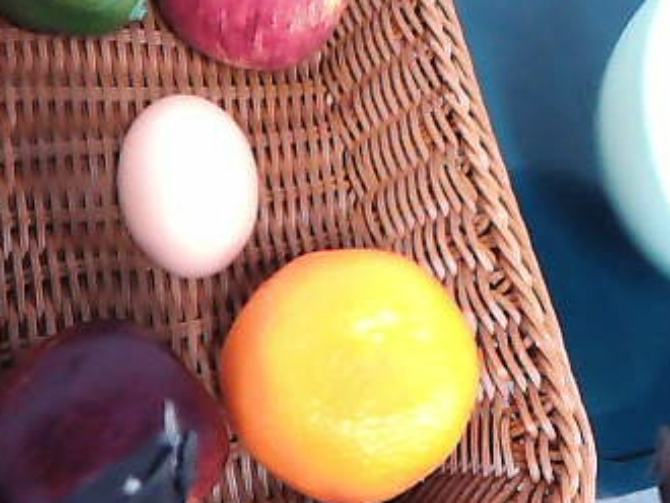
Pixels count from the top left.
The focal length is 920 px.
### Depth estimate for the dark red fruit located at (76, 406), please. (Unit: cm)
about 22.6 cm

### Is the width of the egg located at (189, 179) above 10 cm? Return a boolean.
false

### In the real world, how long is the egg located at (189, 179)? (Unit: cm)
about 5.9 cm

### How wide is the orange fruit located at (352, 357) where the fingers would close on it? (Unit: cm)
about 7.3 cm

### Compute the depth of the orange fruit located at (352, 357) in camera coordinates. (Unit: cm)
about 25.9 cm

